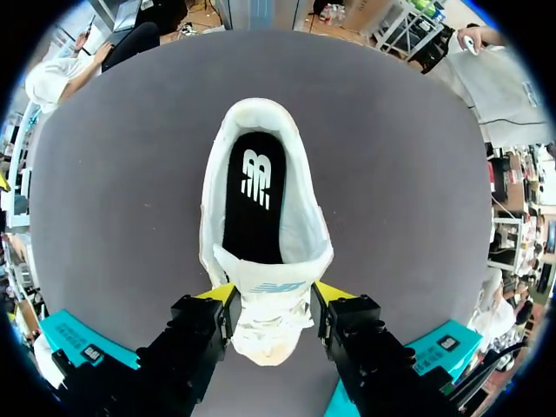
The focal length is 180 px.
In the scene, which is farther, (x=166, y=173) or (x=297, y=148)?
(x=166, y=173)

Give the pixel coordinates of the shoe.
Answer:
(300, 221)

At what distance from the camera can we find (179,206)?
21.6cm

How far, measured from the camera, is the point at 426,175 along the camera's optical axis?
24.4cm

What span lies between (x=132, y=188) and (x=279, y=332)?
0.269 meters

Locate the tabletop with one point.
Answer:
[114, 192]

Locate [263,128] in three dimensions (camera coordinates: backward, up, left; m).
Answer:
(-0.126, 0.063, 0.009)

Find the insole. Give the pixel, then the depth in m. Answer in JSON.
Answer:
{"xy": [254, 195], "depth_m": 0.182}

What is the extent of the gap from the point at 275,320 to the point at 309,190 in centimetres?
10.8

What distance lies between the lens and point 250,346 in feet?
0.485

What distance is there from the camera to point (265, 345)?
5.84 inches

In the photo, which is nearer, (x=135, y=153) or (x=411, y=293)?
(x=135, y=153)

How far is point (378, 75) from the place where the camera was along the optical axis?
23.6 cm

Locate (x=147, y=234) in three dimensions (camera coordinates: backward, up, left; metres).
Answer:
(-0.212, -0.030, 0.182)

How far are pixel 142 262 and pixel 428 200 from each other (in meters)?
0.480

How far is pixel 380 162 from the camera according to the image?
23.6 cm

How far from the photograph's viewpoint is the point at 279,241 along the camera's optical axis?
188 millimetres

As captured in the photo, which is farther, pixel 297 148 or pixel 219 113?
pixel 219 113

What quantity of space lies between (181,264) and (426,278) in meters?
0.421

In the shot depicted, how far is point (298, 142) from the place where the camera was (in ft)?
0.422
